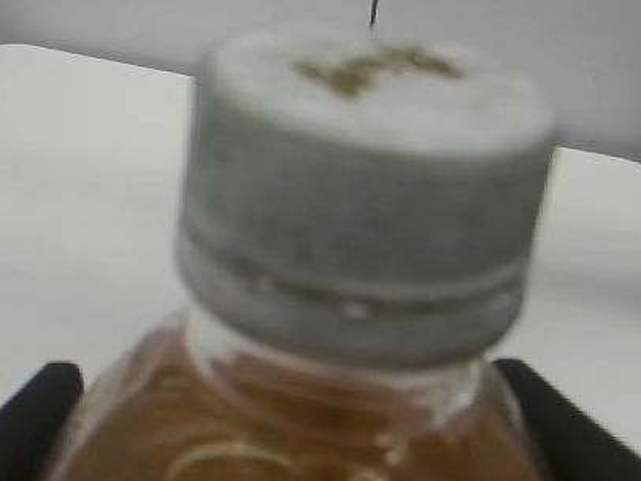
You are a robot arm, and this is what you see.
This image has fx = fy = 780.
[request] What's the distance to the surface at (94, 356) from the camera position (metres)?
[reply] Roughly 0.341m.
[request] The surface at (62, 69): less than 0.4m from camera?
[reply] No.
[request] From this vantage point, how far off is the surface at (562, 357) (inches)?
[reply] Roughly 15.2in.
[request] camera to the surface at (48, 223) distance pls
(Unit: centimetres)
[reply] Roughly 44.0cm.
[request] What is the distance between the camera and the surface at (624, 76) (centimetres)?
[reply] Roughly 63.3cm.
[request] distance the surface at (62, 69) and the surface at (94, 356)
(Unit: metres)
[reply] Roughly 0.421m.
